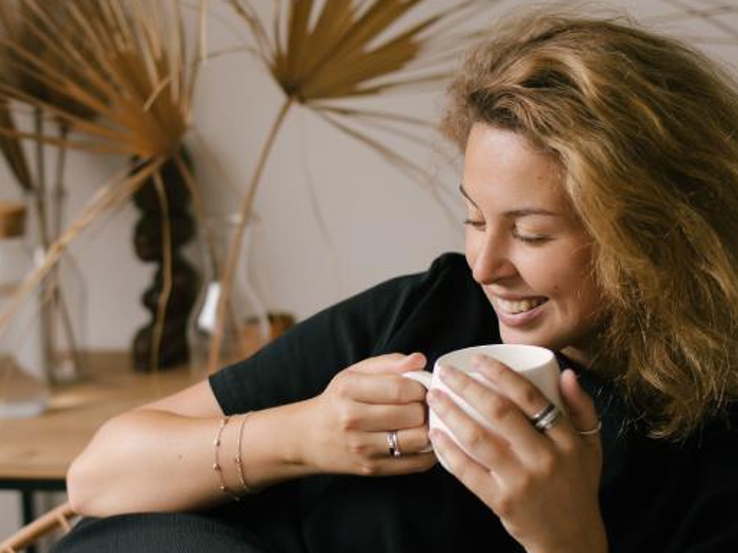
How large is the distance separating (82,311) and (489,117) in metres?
1.10

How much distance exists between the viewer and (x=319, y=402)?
1.17 m

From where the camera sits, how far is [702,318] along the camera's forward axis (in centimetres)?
118

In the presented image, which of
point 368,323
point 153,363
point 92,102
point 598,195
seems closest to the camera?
point 598,195

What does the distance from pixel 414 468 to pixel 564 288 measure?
0.21 metres

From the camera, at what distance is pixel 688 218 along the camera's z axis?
114 centimetres

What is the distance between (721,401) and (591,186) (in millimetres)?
242

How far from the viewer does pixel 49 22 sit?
64.4 inches

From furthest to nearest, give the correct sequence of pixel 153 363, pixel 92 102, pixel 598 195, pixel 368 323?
pixel 153 363 > pixel 92 102 > pixel 368 323 > pixel 598 195

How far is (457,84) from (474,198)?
160 mm

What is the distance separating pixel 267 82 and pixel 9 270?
0.58m

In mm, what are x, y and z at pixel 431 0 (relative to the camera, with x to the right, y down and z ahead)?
(100, -459, 2157)

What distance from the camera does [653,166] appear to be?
3.69 ft

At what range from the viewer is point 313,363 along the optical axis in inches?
53.1

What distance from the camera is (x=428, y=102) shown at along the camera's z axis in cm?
222

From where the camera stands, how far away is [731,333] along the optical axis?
46.6 inches

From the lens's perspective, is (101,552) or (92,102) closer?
(101,552)

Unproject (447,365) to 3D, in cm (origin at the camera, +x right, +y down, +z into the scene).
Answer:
(6, 7, 102)

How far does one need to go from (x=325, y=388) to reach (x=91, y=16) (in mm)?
723

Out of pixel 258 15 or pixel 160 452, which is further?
pixel 258 15

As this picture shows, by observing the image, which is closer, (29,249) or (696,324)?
(696,324)

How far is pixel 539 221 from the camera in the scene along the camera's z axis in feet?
3.74

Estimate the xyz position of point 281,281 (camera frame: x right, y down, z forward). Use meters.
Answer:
(-0.16, 0.01, 2.29)
